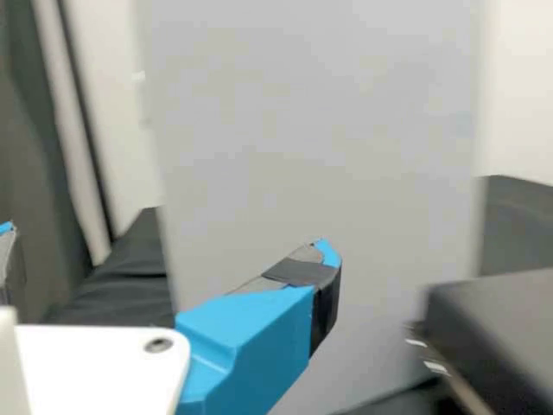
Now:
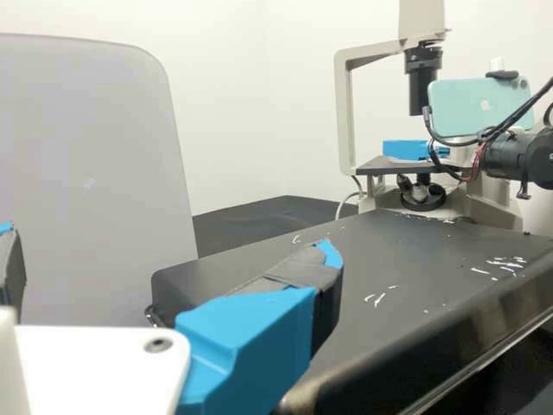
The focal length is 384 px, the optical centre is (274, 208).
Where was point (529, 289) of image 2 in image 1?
out of view
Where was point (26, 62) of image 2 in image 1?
out of view
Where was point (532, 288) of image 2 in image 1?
out of view
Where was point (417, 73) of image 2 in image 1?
out of view
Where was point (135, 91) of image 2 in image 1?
[447, 28]
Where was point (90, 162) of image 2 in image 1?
[374, 129]
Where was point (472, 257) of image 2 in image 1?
out of view
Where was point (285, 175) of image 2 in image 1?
[508, 149]
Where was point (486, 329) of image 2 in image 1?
out of view
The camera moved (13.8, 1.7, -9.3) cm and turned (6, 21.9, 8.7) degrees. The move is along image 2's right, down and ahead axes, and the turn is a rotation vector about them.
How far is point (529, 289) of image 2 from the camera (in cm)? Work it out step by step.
In image 1: out of view, so can't triangulate
Depth ≈ 32.7 cm
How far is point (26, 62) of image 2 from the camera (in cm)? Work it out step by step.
In image 1: out of view, so can't triangulate
Depth ≈ 35.2 cm
